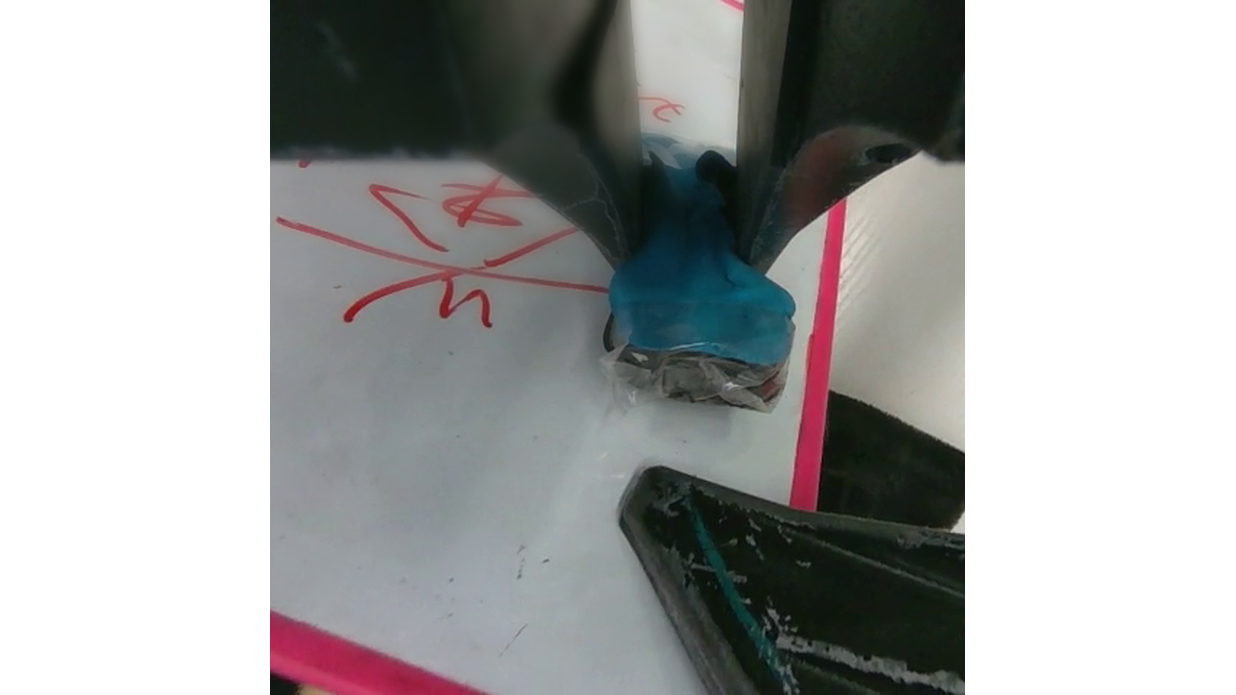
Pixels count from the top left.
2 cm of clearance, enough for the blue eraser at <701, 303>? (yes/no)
No

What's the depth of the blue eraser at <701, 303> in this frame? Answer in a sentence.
Measured from the camera, the blue eraser at <701, 303> is 11.4 cm away.

